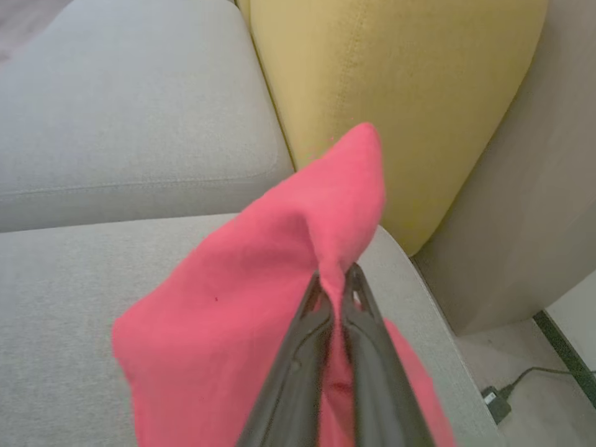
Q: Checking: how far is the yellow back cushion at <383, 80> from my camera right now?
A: 15.1 inches.
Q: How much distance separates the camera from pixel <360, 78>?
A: 15.3 inches.
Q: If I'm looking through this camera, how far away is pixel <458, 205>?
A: 23.5 inches.
